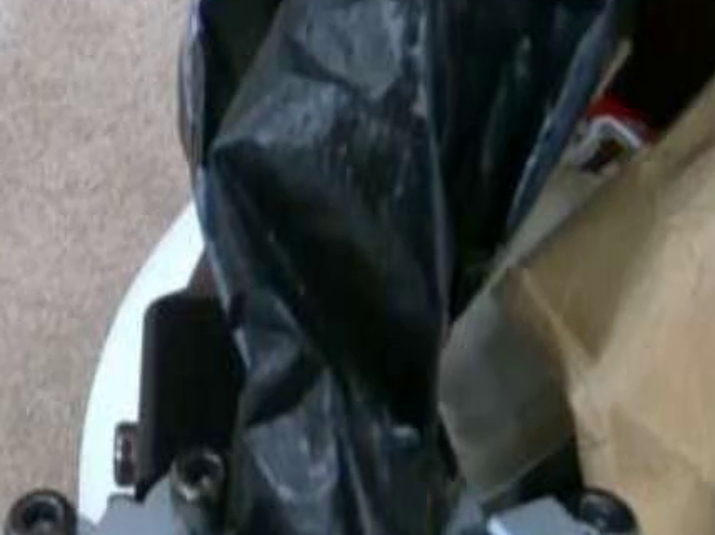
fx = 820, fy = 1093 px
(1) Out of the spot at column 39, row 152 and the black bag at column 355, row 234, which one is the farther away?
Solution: the spot at column 39, row 152
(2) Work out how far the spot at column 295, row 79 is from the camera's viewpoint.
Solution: around 9.7 centimetres
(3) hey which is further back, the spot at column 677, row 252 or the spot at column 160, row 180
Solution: the spot at column 160, row 180
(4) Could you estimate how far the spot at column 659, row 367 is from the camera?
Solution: around 13.8 centimetres
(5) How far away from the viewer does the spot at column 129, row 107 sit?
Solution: around 60.8 centimetres
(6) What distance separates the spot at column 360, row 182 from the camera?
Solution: around 9.5 centimetres
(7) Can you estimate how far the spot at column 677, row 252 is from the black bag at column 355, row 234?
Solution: around 7.1 centimetres
